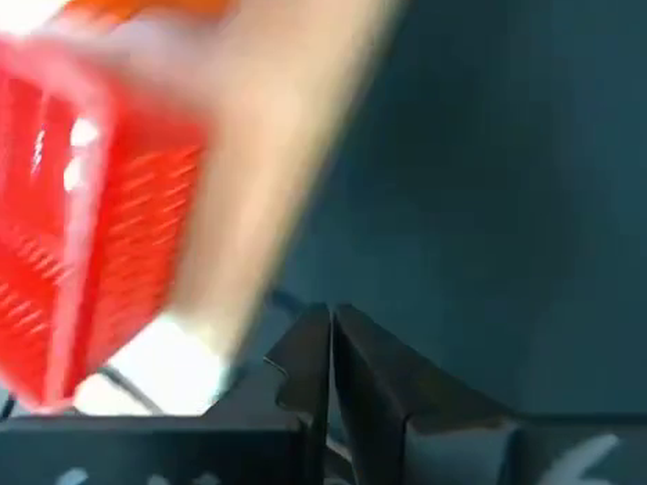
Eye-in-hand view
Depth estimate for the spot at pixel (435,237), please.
28.9 cm
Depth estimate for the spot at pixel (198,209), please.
18.0 cm
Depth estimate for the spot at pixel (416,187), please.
28.8 cm
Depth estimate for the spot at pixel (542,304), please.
27.3 cm
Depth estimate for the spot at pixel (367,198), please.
30.2 cm
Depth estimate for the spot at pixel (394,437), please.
6.2 cm
